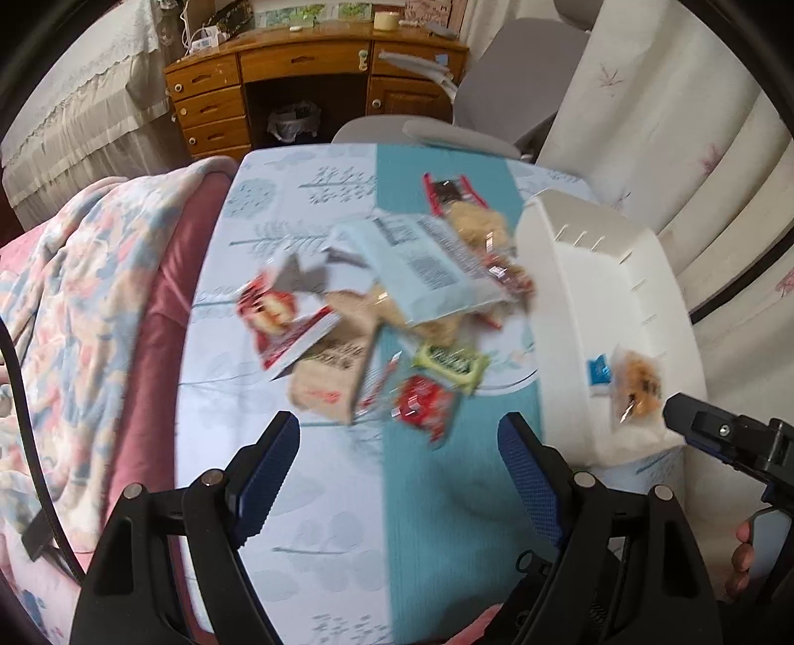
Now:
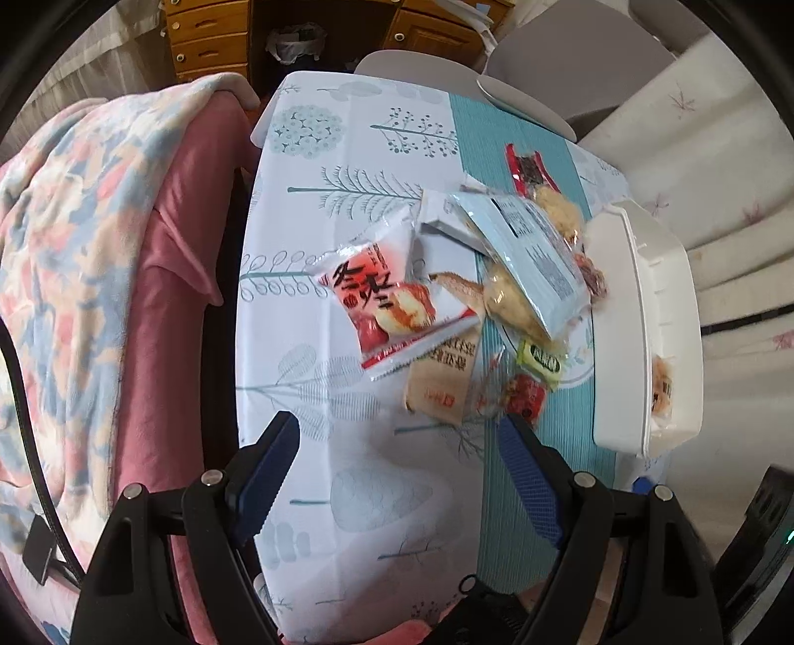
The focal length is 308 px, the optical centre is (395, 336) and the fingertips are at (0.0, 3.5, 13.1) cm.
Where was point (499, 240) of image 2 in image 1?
[371, 251]
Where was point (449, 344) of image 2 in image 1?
[335, 347]
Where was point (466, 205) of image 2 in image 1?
[349, 228]
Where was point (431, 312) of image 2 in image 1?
[294, 311]
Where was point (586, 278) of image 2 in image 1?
[495, 274]
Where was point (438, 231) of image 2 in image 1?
[339, 258]
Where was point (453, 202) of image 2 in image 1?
[343, 230]
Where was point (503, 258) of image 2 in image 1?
[373, 265]
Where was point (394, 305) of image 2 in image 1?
[264, 308]
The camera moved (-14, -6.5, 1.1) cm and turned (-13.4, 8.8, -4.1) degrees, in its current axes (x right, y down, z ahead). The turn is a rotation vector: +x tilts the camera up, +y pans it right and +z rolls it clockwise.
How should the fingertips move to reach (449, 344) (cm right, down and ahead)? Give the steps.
In image 1: (335, 347)
Lens distortion: small
Without the rotation = (335, 347) rotated by (13.4, -8.8, 4.1) degrees = (284, 266)
Parallax in x = 284 - 449 = -165 px
Pixels from centre = 284 - 395 = -111 px
Depth = (focal length * move right - pixels from centre * move ahead) / parallax = (308 * (-14) - (-111) * 1.1) / (-165) = (-4312 - (-122.1)) / (-165) = -4189.9 / (-165) = 25.4 cm
Right of the camera = (x - centre x) * depth / focal length = (449 - 395) * 25.4 / 308 = 4.5 cm
Down from the camera = (y - centre y) * depth / focal length = (344 - 336) * 25.4 / 308 = 0.7 cm
From the fingertips = (right, down, depth) - fingertips = (4.5, 0.7, 25.4) - (0.0, 3.5, 13.1) = (4.5, -2.8, 12.3) cm
Would the fingertips close on that exact spot? no
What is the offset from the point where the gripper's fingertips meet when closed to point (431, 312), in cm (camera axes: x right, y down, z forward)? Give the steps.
In image 1: (294, 311)
Lens distortion: small
Without the rotation = (294, 311) rotated by (13.4, -8.8, 4.1) degrees = (236, 221)
Parallax in x = 236 - 431 = -195 px
Pixels from centre = 236 - 395 = -159 px
Depth = (focal length * move right - pixels from centre * move ahead) / parallax = (308 * (-14) - (-159) * 1.1) / (-195) = (-4312 - (-174.9)) / (-195) = -4137.1 / (-195) = 21.2 cm
Right of the camera = (x - centre x) * depth / focal length = (431 - 395) * 21.2 / 308 = 2.5 cm
Down from the camera = (y - centre y) * depth / focal length = (312 - 336) * 21.2 / 308 = -1.7 cm
From the fingertips = (right, down, depth) - fingertips = (2.5, -1.7, 21.2) - (0.0, 3.5, 13.1) = (2.5, -5.2, 8.1) cm
Would the fingertips close on that exact spot? no
